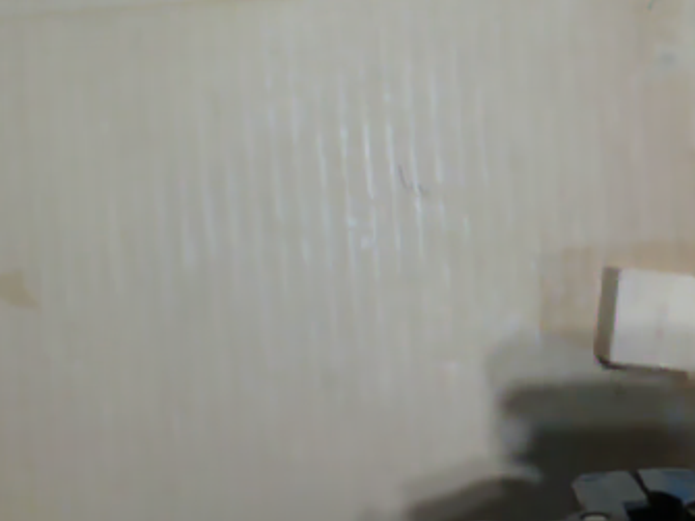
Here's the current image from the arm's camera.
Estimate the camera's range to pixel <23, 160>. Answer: Around 333 mm.
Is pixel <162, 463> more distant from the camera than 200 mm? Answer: Yep.
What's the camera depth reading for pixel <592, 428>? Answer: Around 313 mm.
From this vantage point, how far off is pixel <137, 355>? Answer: Around 329 mm.
